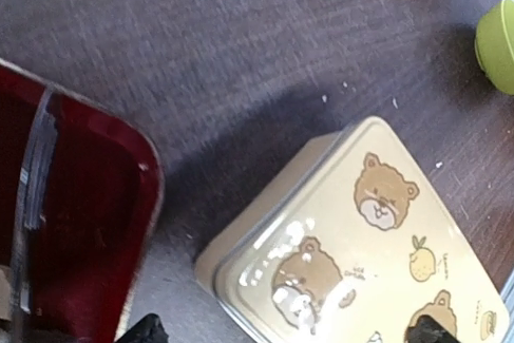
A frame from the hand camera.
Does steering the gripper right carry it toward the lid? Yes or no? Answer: Yes.
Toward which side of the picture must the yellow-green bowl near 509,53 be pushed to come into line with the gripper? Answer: left
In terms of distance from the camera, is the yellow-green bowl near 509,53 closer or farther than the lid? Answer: farther
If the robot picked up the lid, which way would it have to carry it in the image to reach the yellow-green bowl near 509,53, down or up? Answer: up
